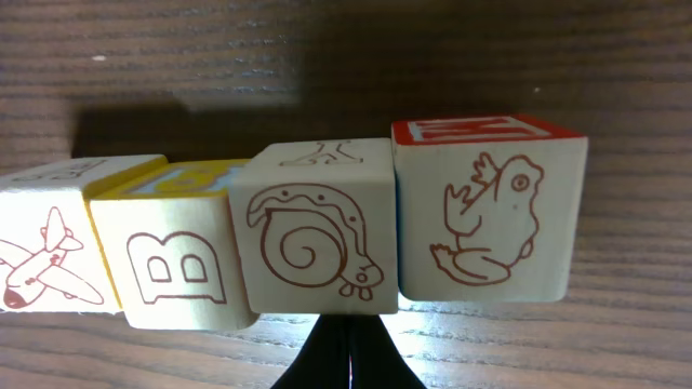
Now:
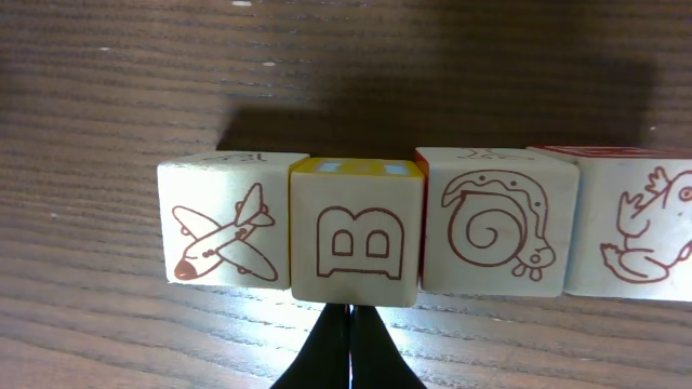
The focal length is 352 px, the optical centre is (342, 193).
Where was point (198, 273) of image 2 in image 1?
[27, 301]
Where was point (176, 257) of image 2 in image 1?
[1, 287]
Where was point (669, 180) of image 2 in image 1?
[498, 168]
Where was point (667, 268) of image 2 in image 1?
[508, 268]
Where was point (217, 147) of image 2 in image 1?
[72, 154]
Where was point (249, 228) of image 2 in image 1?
[60, 253]
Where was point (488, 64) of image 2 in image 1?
[335, 31]
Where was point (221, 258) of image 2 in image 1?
[44, 285]
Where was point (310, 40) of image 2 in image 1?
[136, 25]
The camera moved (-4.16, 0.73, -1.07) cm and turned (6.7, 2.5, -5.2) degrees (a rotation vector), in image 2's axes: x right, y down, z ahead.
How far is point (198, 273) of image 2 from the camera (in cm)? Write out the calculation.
In image 1: (27, 301)
Lens distortion: small
With the camera's turn undone = (27, 301) rotated by (-6.7, -2.5, 5.2) degrees = (-27, 321)
Shift in x = -27 - 198 = -225 px
Pixels from centre = -27 - 342 = -369 px
Depth = (focal length * move right - pixels from centre * move ahead) / shift = (352 * (-4.16) - (-369) * (-1.07)) / (-225) = (-1464.32 - 394.83) / (-225) = -1859.15 / (-225) = 8.3 cm
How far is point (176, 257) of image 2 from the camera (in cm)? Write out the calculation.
In image 1: (1, 287)
Lens distortion: small
With the camera's turn undone = (1, 287) rotated by (-6.7, -2.5, 5.2) degrees = (-53, 303)
Shift in x = -53 - 176 = -229 px
Pixels from centre = -53 - 342 = -395 px
Depth = (focal length * move right - pixels from centre * move ahead) / shift = (352 * (-4.16) - (-395) * (-1.07)) / (-229) = (-1464.32 - 422.65) / (-229) = -1886.97 / (-229) = 8.2 cm
